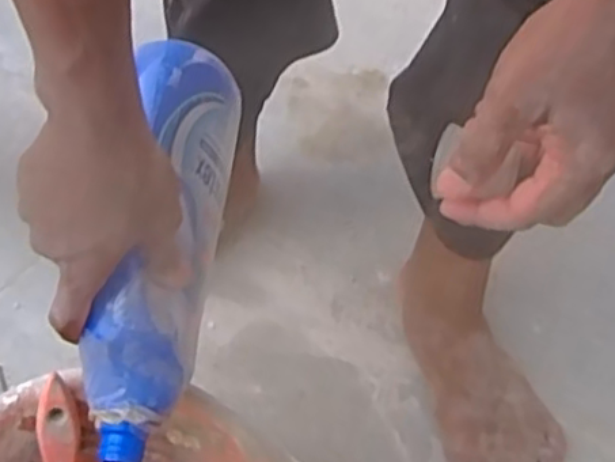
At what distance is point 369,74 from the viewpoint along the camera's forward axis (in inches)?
36.69

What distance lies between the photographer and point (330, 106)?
2.946ft

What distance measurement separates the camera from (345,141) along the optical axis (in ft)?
2.841

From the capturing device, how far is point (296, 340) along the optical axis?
729 mm

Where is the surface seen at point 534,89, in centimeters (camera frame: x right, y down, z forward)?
(10.0, -6.4, 35.8)

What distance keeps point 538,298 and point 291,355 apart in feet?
0.774

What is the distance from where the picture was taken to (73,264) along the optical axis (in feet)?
1.315

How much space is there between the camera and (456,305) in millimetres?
670

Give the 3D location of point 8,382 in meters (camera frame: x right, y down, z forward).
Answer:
(-0.254, 0.127, 0.673)

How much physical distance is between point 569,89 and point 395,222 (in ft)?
1.480

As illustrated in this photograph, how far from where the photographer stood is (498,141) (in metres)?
0.376

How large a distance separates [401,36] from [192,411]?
63.9 cm

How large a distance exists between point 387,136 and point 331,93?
0.310 ft

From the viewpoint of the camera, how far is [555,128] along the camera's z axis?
36.4cm

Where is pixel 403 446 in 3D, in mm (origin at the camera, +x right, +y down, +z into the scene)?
(76, 171, 674)

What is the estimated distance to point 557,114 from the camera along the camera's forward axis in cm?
36.0
